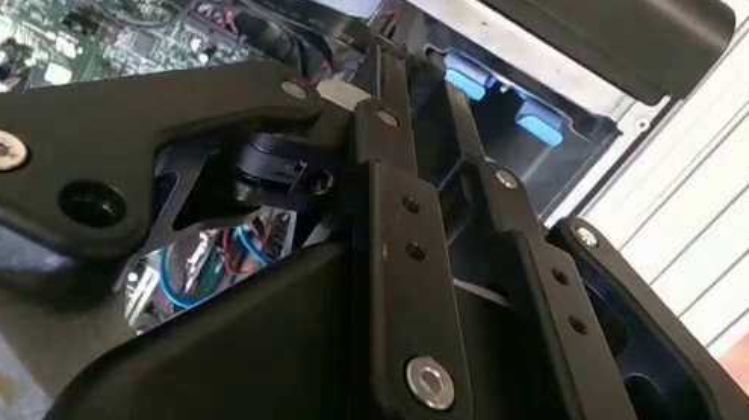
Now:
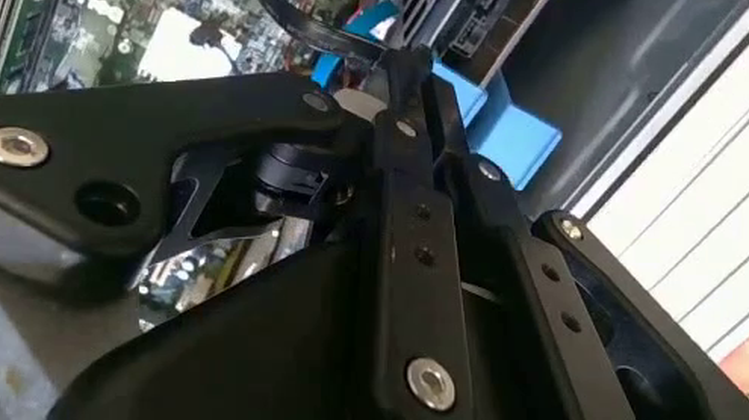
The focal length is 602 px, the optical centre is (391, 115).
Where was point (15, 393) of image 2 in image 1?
on the gripper
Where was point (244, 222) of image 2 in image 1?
on the gripper
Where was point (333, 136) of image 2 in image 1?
on the gripper
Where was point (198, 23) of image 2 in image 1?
hidden
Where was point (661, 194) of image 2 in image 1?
hidden
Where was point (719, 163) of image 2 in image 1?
[633, 244]
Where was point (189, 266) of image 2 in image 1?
hidden
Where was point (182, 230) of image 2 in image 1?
on the gripper
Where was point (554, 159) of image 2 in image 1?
hidden
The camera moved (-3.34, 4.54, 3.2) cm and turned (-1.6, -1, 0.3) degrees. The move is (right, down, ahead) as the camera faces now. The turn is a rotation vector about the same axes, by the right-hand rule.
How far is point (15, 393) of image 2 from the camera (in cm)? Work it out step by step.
In image 1: it moves with the camera, so can't triangulate
Depth by eye ≈ 6.4 cm
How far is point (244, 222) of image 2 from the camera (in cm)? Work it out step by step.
In image 1: it moves with the camera, so can't triangulate
Depth by eye ≈ 10.7 cm
